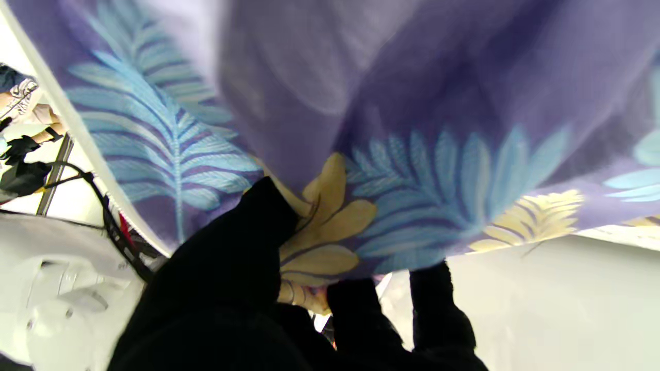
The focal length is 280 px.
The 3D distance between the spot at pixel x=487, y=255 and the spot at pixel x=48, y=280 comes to 27.3 inches.
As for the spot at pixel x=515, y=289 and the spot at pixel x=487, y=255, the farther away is the spot at pixel x=487, y=255.
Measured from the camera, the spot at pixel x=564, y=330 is 16.3 inches away.
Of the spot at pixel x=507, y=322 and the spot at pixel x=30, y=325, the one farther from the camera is the spot at pixel x=507, y=322.
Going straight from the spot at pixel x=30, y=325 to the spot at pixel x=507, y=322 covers 24.6 inches.
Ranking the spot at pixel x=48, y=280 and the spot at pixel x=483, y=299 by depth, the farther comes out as the spot at pixel x=483, y=299.
